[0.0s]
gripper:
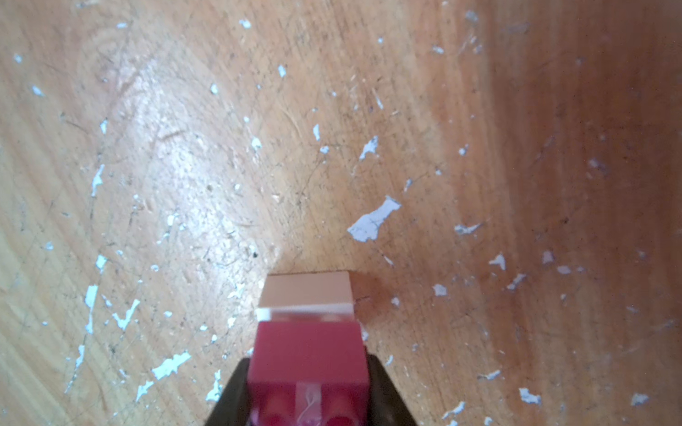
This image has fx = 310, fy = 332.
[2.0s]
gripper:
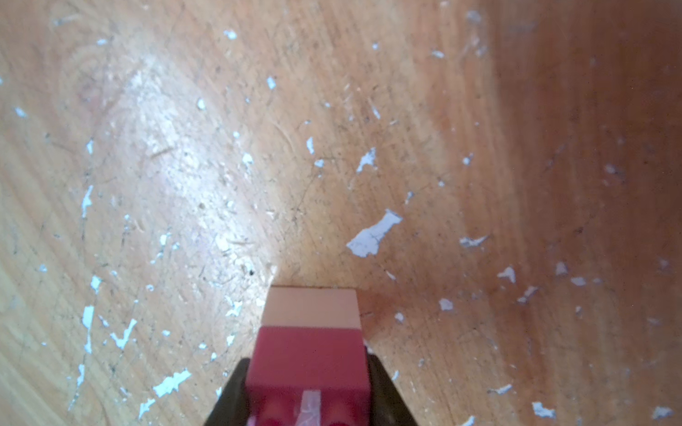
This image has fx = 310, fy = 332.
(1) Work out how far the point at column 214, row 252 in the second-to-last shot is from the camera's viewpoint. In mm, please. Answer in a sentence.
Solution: The point at column 214, row 252 in the second-to-last shot is at a depth of 113 millimetres.
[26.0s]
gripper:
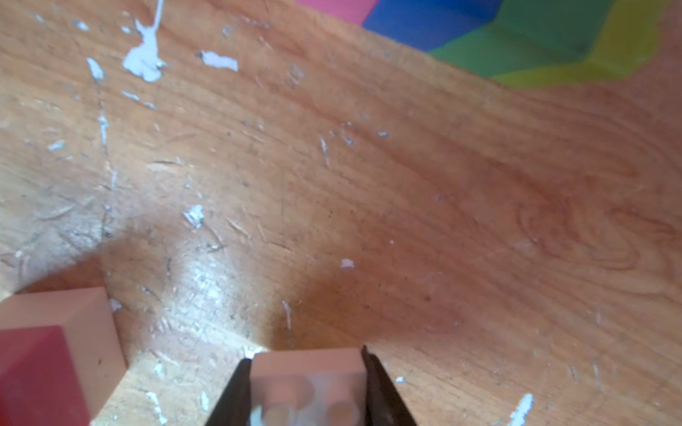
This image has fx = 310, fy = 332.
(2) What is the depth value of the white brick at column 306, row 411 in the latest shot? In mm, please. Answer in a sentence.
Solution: From the look of it, the white brick at column 306, row 411 in the latest shot is 83 millimetres from the camera.
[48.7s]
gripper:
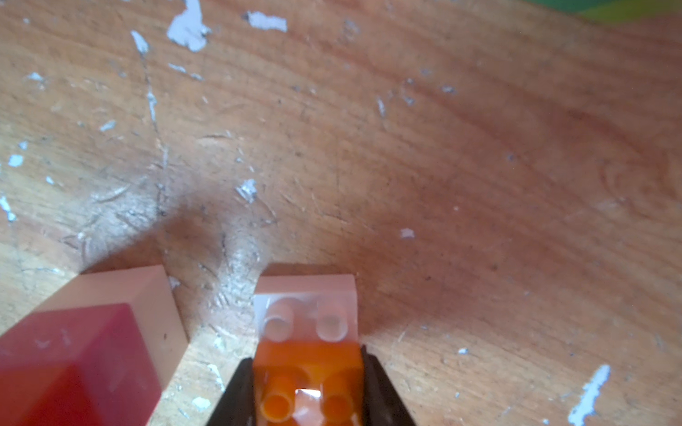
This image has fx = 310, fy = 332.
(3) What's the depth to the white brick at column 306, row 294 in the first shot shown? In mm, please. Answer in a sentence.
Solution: The camera is separated from the white brick at column 306, row 294 in the first shot shown by 107 millimetres.
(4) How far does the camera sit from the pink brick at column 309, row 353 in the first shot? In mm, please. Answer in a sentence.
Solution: The range from the camera to the pink brick at column 309, row 353 in the first shot is 85 millimetres.
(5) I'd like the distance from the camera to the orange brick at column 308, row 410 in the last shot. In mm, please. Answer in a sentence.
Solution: Seen from the camera, the orange brick at column 308, row 410 in the last shot lies at a depth of 86 millimetres.
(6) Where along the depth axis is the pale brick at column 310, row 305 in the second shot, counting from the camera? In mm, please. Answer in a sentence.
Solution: The distance from the camera to the pale brick at column 310, row 305 in the second shot comes out to 98 millimetres.
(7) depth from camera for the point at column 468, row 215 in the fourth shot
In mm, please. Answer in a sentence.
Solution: The point at column 468, row 215 in the fourth shot sits 98 millimetres from the camera.
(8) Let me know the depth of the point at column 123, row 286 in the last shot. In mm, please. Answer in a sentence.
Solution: Looking through the camera, the point at column 123, row 286 in the last shot is about 87 millimetres away.
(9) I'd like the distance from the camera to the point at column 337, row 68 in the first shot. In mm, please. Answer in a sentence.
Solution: The camera sees the point at column 337, row 68 in the first shot at a depth of 94 millimetres.
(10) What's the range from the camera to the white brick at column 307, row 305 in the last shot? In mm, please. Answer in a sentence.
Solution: Seen from the camera, the white brick at column 307, row 305 in the last shot lies at a depth of 94 millimetres.
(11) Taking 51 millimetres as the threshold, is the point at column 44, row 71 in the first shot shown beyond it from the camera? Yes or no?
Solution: yes
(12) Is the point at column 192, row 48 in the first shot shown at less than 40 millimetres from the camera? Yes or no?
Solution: no
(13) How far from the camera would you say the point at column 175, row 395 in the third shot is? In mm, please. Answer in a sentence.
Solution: The point at column 175, row 395 in the third shot lies at roughly 109 millimetres from the camera.
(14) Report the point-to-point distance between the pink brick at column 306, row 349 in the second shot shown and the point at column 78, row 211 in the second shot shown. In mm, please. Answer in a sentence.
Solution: Taking depth into account, the pink brick at column 306, row 349 in the second shot shown and the point at column 78, row 211 in the second shot shown are 82 millimetres apart.
